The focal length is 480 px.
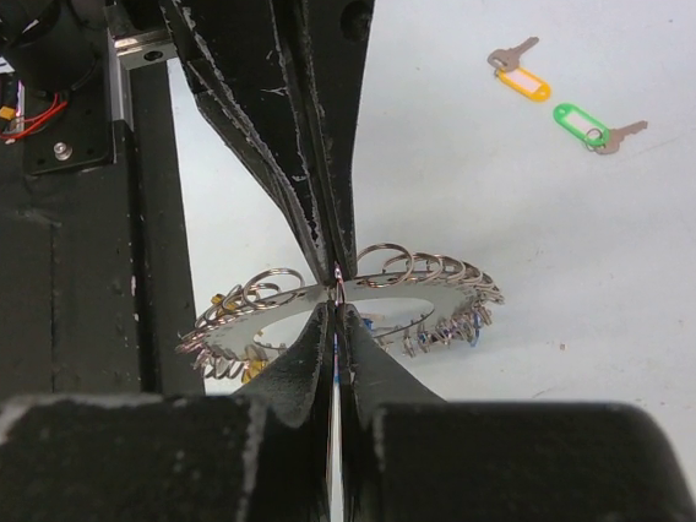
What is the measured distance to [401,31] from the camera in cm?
43.4

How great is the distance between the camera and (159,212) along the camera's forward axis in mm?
386

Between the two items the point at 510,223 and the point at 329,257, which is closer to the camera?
the point at 329,257

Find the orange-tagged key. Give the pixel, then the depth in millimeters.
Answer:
[518,75], 414 millimeters

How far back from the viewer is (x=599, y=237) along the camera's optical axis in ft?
1.190

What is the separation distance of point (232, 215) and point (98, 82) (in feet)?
0.574

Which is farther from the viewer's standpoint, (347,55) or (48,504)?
(347,55)

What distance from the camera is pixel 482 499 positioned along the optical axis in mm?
31

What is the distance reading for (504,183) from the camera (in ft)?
1.246

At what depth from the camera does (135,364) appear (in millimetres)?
333

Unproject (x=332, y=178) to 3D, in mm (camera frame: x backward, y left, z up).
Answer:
(-135, 4, 23)

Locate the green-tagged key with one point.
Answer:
(587, 126)

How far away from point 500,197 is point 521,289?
0.075 meters

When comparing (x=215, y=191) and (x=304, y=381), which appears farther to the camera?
(x=215, y=191)

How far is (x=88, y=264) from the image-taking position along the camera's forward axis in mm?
357

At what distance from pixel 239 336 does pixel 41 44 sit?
311 mm

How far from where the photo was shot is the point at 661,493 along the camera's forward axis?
31 mm

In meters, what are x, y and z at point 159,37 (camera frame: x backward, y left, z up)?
(-0.148, 0.059, 0.070)

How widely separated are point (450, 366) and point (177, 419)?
315mm
